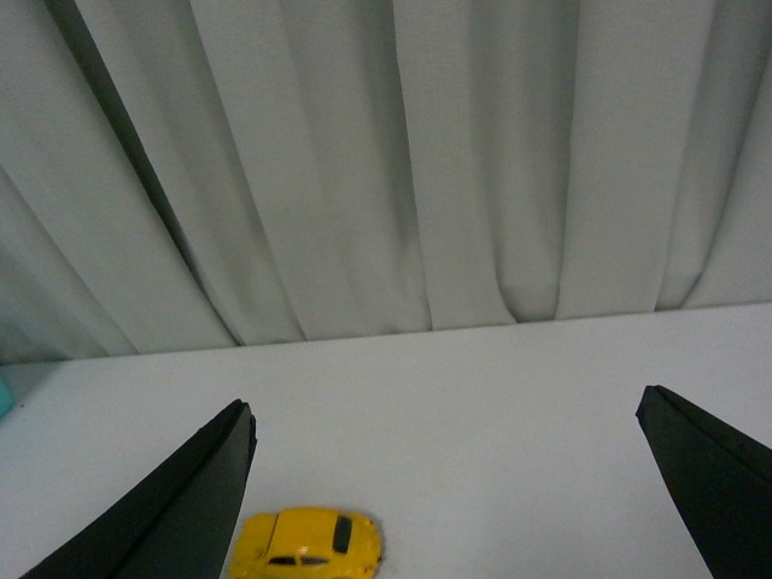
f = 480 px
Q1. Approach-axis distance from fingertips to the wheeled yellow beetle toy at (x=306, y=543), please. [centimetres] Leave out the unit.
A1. 11.2

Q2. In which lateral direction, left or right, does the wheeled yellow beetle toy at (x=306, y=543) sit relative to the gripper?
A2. left

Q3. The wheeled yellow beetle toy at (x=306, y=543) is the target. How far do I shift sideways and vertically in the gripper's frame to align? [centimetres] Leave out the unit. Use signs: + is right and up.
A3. (-6.0, -22.5)

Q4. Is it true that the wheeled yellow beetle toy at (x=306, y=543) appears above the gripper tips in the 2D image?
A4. no

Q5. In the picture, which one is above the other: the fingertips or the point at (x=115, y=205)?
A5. the point at (x=115, y=205)

